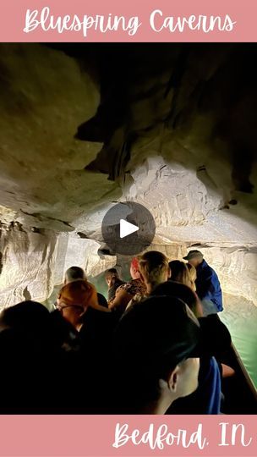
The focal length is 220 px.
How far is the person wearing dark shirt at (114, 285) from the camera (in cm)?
234.9
